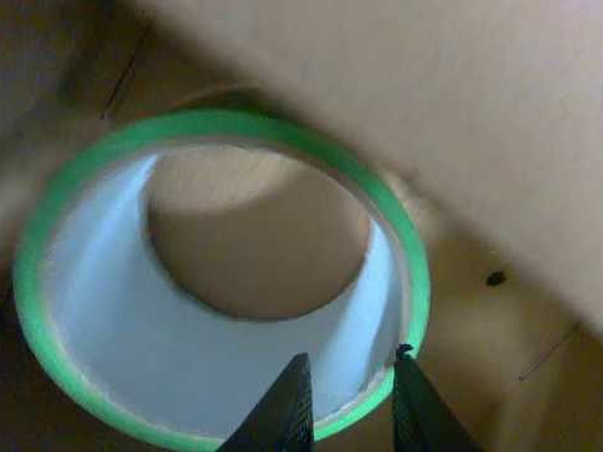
<question>Give the horizontal offset in the image from the fingertips to the green tape roll.
Options: left 3 centimeters | right 3 centimeters</question>
<answer>left 3 centimeters</answer>
<question>What's the vertical misalignment between the gripper heading and the green tape roll, seen in the wrist cam?
Options: down 6 centimeters | up 6 centimeters</question>
<answer>up 6 centimeters</answer>
